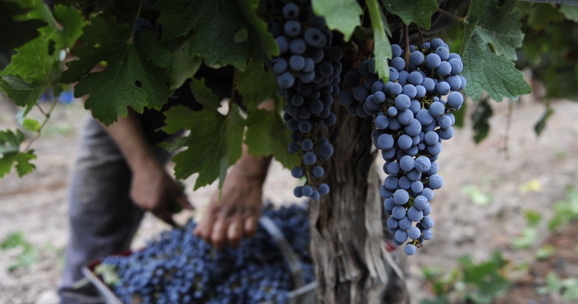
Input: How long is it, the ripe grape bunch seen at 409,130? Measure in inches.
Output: 6.8 inches
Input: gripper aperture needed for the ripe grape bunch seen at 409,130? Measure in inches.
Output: 3.8 inches
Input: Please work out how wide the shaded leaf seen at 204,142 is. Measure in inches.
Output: 3.0 inches
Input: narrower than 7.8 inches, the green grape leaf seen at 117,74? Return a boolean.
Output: true
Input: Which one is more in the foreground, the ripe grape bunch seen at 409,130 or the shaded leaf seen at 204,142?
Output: the ripe grape bunch
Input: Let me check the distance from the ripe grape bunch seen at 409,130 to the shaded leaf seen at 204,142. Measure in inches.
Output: 8.4 inches
